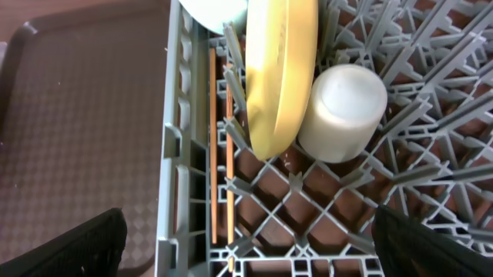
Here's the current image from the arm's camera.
> Determine which is closer to the fingertips between the large dark brown serving tray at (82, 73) and the yellow plate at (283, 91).
yellow plate
